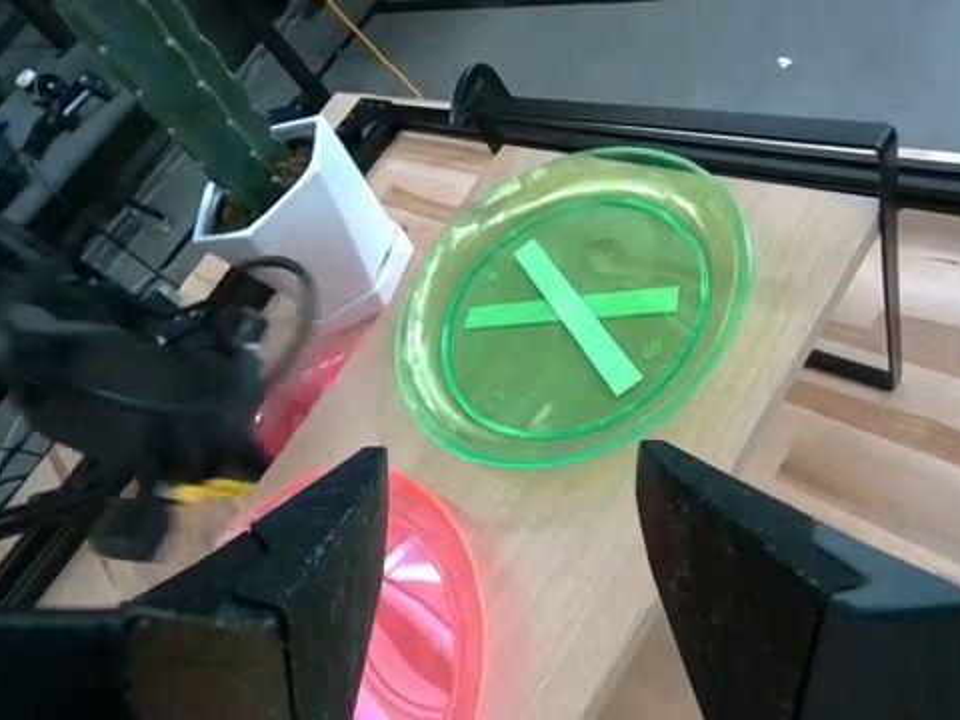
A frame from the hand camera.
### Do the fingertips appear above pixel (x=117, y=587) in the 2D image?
yes

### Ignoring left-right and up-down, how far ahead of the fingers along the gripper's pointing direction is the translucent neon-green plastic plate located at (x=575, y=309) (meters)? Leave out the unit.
0.178

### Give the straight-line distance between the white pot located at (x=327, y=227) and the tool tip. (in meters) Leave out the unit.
0.436

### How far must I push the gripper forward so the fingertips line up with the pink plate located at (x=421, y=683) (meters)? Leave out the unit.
0.082

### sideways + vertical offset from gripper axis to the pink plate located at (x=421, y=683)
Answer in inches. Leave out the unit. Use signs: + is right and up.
-0.9, -5.3

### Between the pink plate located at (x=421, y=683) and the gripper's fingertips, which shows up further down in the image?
the pink plate located at (x=421, y=683)

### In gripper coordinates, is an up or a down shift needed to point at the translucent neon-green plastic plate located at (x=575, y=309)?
down

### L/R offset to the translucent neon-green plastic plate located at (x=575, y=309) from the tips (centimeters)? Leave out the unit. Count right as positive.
+4.2

